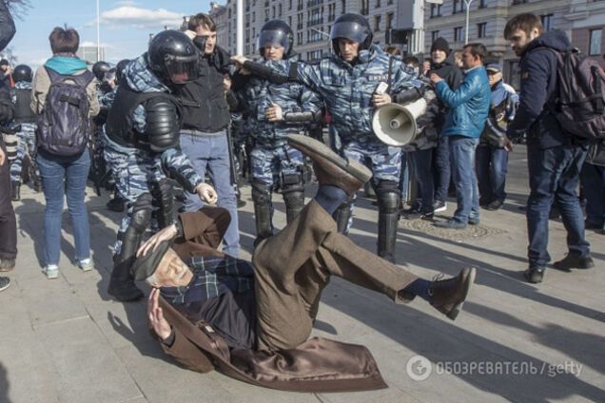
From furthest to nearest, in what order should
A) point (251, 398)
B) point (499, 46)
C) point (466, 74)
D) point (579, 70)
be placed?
point (499, 46) > point (466, 74) > point (579, 70) > point (251, 398)

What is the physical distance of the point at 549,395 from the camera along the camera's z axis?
2.73 metres

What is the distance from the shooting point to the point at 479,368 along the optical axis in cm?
301

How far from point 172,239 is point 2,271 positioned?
2444mm

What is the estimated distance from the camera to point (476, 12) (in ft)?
163

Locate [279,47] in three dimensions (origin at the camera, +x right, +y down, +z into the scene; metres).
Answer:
(-0.20, -1.30, 4.91)

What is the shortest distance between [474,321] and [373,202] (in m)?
4.20

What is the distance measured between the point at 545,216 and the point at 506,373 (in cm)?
183

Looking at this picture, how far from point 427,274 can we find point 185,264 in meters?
2.25

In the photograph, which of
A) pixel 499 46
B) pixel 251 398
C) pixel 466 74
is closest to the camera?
pixel 251 398

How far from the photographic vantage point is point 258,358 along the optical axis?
286cm

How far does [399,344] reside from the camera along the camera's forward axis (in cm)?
333

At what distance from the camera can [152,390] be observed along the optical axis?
286 centimetres

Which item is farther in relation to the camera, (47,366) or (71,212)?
(71,212)

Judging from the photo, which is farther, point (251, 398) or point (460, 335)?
point (460, 335)

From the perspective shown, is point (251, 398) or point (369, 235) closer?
point (251, 398)

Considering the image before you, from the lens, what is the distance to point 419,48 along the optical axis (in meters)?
8.95

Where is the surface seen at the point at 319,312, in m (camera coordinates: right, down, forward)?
(0.11, 0.73, 3.83)

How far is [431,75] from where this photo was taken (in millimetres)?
6371

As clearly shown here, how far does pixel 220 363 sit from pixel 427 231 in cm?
369

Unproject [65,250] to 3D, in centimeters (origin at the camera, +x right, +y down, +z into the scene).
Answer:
(-226, 47, 556)

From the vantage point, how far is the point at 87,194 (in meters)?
8.85

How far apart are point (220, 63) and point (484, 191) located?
435 centimetres
